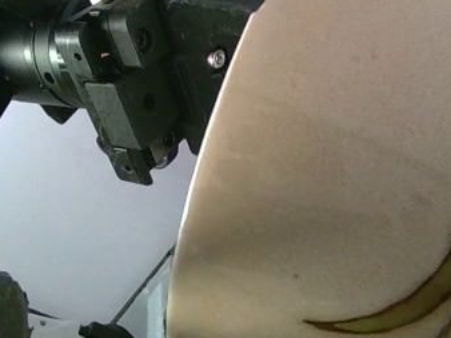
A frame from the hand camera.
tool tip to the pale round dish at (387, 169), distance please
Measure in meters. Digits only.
0.034
